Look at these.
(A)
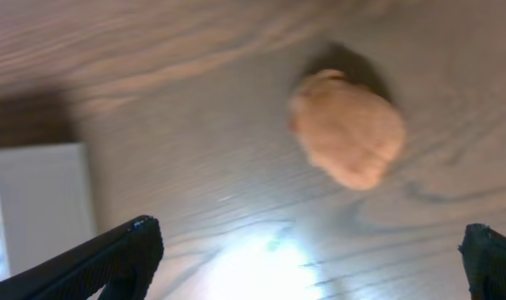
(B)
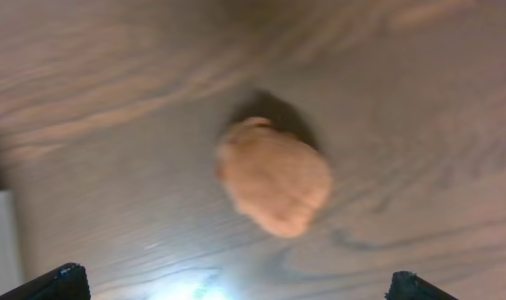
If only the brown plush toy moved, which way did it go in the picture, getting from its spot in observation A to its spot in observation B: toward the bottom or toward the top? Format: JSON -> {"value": "toward the bottom"}
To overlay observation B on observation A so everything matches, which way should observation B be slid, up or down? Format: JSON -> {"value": "up"}
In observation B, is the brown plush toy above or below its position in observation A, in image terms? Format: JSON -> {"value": "below"}
